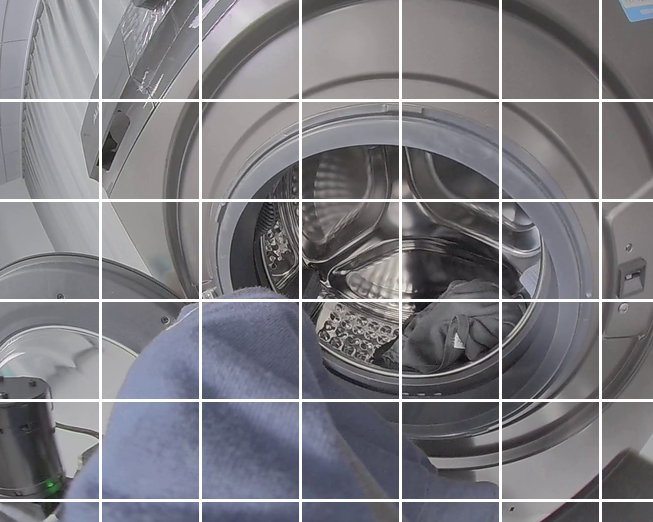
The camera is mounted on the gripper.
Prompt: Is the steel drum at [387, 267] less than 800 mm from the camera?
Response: yes

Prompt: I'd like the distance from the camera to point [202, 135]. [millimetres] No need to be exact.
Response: 180 mm

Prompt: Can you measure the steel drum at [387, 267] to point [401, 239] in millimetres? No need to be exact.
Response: 77 mm

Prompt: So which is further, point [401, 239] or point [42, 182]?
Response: point [42, 182]

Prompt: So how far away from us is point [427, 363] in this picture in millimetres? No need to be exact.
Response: 313 mm

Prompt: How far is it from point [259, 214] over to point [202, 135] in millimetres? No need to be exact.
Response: 97 mm

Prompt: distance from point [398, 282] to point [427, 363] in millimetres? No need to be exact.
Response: 245 mm

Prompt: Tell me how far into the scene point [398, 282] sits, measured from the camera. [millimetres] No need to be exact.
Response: 542 mm

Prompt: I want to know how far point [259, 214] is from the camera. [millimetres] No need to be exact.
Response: 253 mm

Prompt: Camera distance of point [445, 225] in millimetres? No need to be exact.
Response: 410 mm

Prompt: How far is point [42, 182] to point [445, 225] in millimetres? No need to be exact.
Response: 3118 mm

